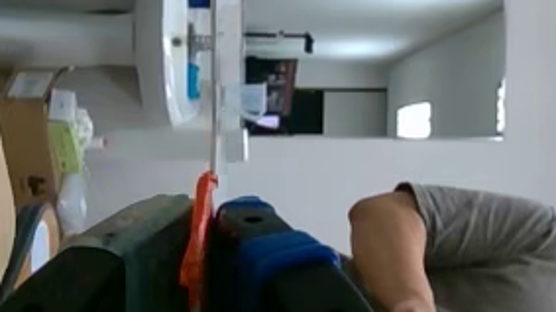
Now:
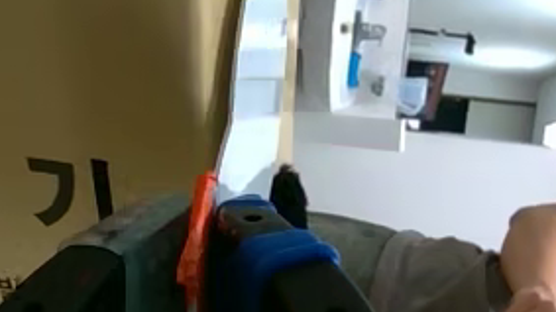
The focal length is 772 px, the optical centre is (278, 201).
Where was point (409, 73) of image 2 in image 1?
[249, 80]
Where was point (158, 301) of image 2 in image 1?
on the gripper
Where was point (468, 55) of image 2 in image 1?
[310, 53]
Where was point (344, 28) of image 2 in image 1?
[177, 41]
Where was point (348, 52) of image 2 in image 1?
[184, 64]
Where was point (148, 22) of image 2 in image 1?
out of view
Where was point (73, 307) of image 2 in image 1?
on the gripper
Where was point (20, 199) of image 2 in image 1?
out of view
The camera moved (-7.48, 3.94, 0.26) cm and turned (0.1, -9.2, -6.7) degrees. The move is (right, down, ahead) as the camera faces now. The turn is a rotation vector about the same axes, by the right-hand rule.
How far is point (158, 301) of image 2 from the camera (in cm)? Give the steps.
Same point in image 1: it moves with the camera, so can't triangulate
Depth by eye ~ 10.6 cm
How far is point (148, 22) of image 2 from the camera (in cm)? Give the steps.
Same point in image 1: out of view, so can't triangulate
Depth by eye ~ 11.5 cm
